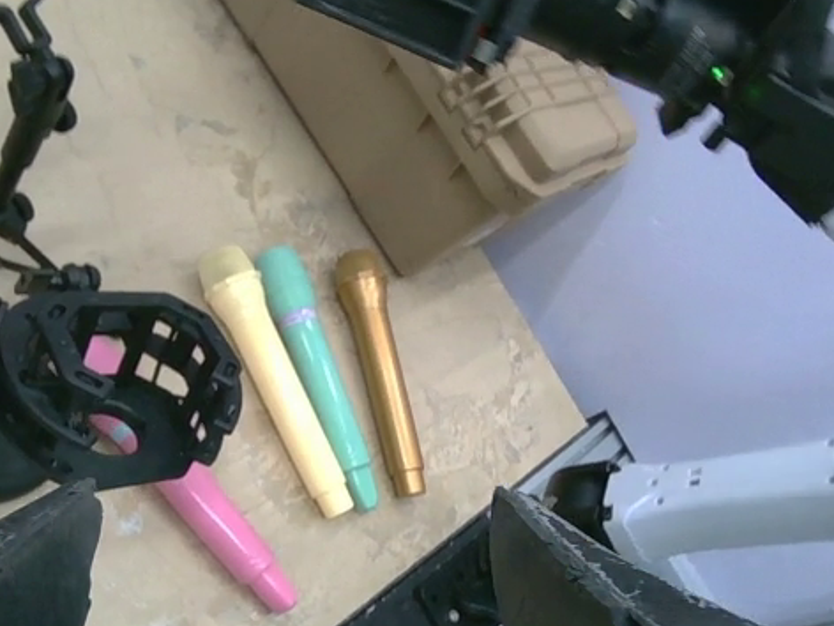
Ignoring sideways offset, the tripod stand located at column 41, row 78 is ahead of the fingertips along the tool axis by 29 centimeters.
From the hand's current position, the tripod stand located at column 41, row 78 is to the left.
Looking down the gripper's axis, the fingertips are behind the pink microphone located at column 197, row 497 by 20 centimeters.
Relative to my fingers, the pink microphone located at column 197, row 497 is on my left.
